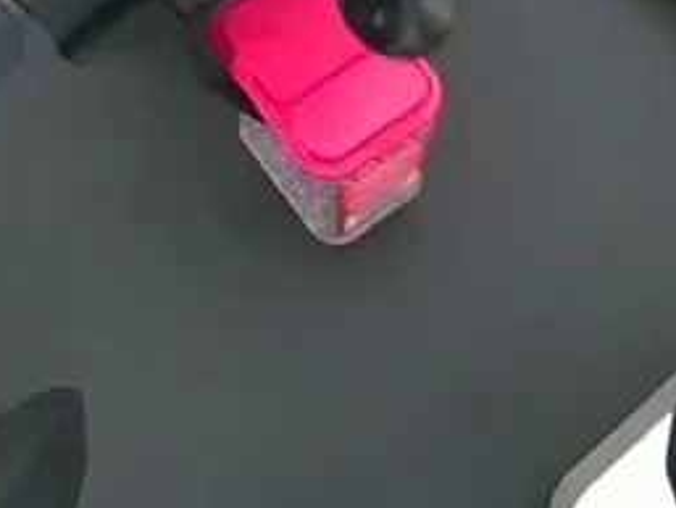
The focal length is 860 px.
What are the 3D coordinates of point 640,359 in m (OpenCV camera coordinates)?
(0.120, 0.042, 0.341)

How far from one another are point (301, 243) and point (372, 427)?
81mm

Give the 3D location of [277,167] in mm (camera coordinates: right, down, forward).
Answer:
(-23, -32, 319)

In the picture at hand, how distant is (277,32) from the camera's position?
25.6cm

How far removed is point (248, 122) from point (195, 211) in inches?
2.08

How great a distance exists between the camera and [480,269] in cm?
35.2

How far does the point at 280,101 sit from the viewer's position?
0.251m

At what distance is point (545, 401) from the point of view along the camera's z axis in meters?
0.340

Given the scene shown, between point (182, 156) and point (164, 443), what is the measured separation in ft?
0.400

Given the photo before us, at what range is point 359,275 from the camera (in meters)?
0.354

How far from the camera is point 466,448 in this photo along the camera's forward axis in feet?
1.110

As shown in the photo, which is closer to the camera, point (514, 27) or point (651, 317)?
point (651, 317)

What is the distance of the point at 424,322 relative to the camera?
1.145 feet

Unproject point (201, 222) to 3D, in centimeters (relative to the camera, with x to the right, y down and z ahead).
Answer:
(-5.9, -1.3, 36.2)

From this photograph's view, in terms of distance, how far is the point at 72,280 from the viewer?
36.1 cm

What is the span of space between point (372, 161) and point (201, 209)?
0.413 feet

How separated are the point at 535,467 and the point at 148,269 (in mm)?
178

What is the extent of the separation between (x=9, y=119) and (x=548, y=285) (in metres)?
0.245

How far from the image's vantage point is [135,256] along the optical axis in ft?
1.184
